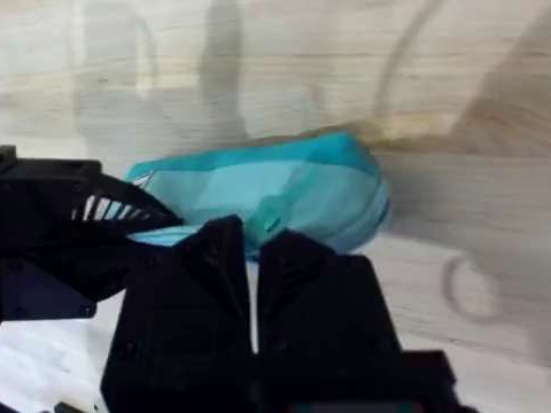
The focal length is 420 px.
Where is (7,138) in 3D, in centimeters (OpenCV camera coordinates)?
(-30.1, -7.7, 45.3)

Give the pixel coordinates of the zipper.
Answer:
(266,216)

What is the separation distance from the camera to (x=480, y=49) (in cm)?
24.4

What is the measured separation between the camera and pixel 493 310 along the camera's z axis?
28.6 centimetres

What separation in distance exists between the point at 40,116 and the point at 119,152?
11.0 cm

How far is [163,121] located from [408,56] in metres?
0.201

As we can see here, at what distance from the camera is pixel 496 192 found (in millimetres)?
263

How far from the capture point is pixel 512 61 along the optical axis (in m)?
0.239

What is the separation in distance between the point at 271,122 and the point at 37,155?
0.286 meters

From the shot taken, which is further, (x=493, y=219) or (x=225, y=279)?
(x=493, y=219)

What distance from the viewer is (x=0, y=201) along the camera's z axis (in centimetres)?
21.1

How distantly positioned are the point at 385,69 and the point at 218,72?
0.406ft

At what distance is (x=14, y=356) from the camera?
1.971 feet

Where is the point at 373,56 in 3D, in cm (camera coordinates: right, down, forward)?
(6.2, -9.5, 26.8)

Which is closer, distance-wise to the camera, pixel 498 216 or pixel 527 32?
pixel 527 32

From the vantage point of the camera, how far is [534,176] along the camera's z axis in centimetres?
25.2

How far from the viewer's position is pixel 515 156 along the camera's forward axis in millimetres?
253
